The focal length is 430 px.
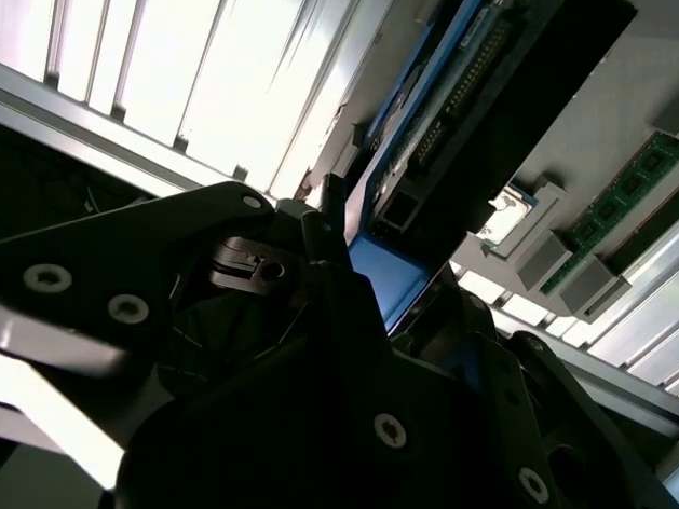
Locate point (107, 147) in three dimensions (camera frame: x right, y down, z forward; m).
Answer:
(-0.144, -0.067, 0.263)

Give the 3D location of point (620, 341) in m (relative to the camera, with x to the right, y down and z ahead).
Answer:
(0.209, 0.065, 0.314)

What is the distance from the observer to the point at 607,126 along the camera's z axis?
23.2 centimetres

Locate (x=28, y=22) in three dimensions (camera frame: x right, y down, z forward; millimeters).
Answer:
(-169, -126, 229)

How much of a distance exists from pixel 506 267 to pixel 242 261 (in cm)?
21.7

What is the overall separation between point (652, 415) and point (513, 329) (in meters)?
0.16

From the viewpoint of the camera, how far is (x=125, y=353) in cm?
6.2

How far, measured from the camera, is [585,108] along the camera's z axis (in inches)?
8.97

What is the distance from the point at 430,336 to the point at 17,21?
27.2 cm

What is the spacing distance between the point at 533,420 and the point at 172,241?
3.12 inches

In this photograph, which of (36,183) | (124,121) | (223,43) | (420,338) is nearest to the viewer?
(420,338)

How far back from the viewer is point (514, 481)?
0.216ft

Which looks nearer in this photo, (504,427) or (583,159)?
(504,427)

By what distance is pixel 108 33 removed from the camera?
230mm

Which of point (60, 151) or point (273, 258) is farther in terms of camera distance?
point (60, 151)

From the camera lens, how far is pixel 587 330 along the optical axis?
311 millimetres

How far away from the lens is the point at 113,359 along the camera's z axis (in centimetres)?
6.2

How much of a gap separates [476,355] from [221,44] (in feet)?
0.70

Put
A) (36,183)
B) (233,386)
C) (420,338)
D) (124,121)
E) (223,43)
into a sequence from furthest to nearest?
(36,183) > (124,121) > (223,43) > (420,338) > (233,386)

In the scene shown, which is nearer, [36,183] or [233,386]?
[233,386]

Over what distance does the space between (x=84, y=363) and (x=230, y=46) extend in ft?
0.69

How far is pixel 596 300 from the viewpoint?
0.26 m

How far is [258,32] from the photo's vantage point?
0.23 meters
